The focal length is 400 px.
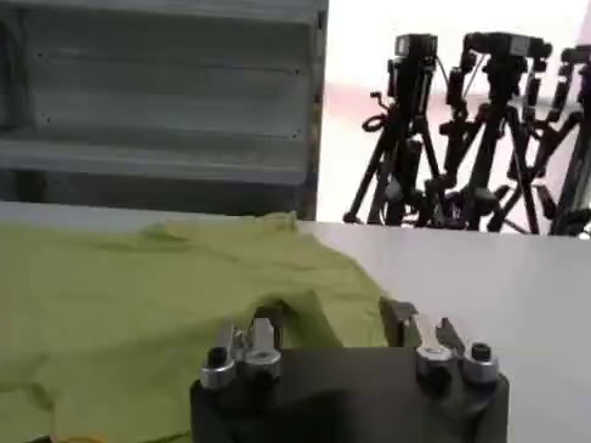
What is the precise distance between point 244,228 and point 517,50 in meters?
0.927

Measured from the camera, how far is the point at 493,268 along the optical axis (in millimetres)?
414

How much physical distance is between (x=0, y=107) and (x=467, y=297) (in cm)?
140.8

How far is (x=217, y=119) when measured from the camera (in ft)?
4.281

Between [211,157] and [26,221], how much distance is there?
0.593 m

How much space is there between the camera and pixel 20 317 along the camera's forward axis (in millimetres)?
313

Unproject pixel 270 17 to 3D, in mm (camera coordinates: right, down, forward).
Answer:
(-53, -433, 865)

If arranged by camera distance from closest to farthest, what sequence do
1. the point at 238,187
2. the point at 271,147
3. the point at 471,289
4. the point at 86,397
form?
the point at 86,397
the point at 471,289
the point at 271,147
the point at 238,187

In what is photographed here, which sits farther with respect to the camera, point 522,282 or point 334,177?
point 334,177

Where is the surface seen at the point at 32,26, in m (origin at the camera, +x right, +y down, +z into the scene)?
(-0.777, -0.578, 1.254)

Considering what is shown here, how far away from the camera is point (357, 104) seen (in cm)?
128.7

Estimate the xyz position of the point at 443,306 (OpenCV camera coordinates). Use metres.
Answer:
(0.131, 0.075, 0.346)

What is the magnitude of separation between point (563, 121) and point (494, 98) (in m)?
0.316

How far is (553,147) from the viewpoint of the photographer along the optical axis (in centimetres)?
116.5

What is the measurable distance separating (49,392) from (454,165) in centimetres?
104.7

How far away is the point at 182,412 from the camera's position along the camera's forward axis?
23.5cm

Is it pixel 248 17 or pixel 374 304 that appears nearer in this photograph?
pixel 374 304

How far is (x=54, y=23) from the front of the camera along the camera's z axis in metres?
1.246

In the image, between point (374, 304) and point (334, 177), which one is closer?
point (374, 304)

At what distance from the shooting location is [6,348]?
0.922 ft

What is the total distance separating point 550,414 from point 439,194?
90.2cm

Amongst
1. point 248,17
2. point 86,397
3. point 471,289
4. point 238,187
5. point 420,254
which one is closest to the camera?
point 86,397

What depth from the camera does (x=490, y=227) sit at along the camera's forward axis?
1.176m
